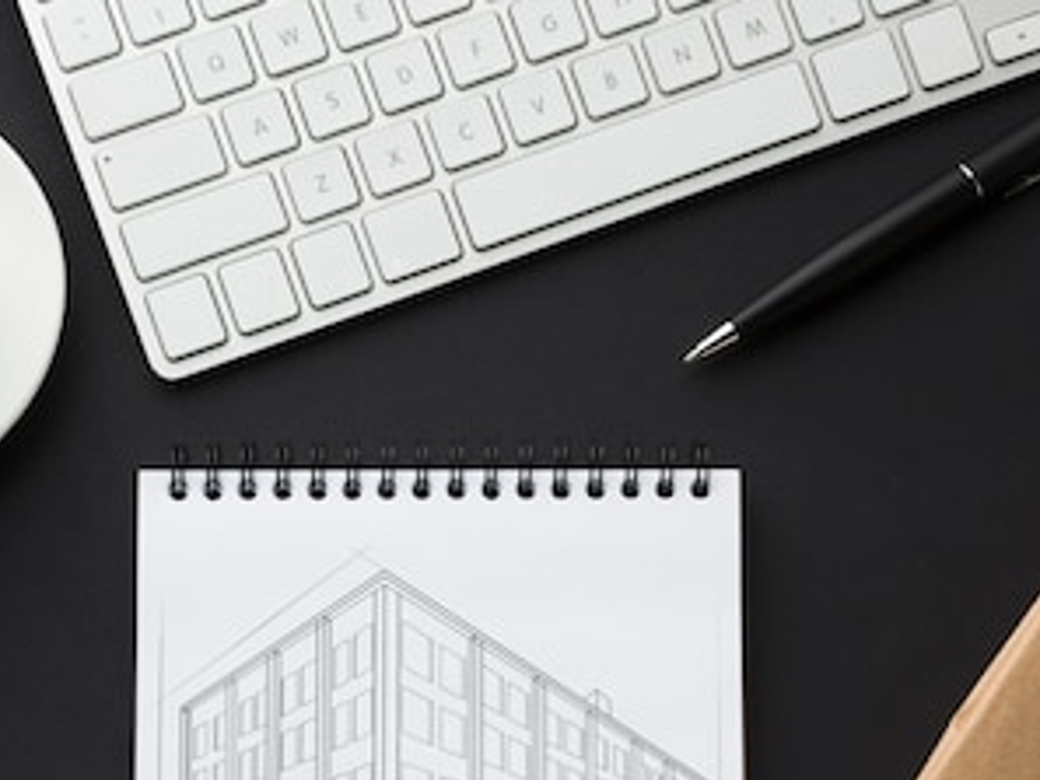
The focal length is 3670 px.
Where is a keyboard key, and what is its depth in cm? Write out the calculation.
Position in the image: (635, 155)
Endpoints: (463, 218), (810, 92)
Size in pixels = sqrt((810 - 463)^2 + (218 - 92)^2) = 369 px
Physical size: about 9.2 cm
Depth = focal length * physical size / size in pixels = 3670 * 9.2 / 369 = 91.5 cm
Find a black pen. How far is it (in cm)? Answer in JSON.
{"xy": [957, 194], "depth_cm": 92.0}
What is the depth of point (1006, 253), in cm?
93.2
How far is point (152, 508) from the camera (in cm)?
91.8
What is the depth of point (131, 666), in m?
0.918
